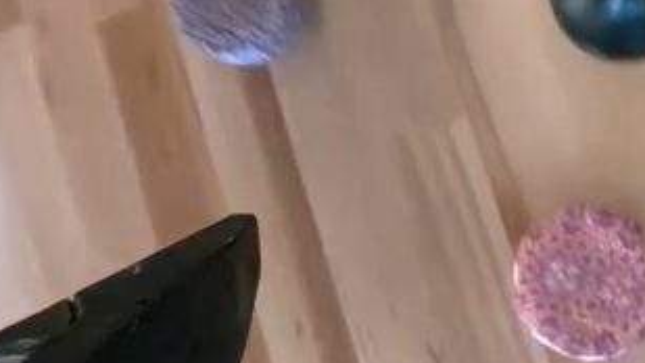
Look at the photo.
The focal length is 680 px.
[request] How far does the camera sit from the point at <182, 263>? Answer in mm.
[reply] 91 millimeters.
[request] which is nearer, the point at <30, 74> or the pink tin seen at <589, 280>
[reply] The pink tin seen at <589, 280>.
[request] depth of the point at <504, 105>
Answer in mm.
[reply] 309 millimeters.
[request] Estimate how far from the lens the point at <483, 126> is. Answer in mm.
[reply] 312 millimeters.
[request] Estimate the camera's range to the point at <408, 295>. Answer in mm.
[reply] 324 millimeters.
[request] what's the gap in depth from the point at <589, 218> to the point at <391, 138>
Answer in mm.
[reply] 66 millimeters.
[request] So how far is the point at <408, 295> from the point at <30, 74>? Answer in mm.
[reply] 244 millimeters.
